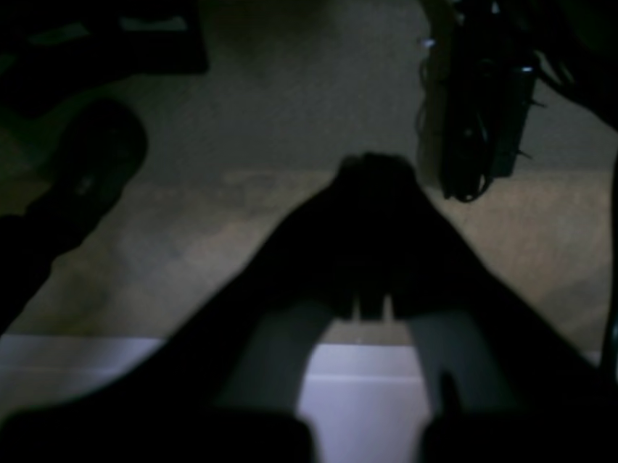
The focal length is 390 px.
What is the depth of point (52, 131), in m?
0.714
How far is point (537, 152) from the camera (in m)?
0.684
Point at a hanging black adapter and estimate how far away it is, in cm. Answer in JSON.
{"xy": [484, 108], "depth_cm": 56.7}
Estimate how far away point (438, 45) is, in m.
0.588
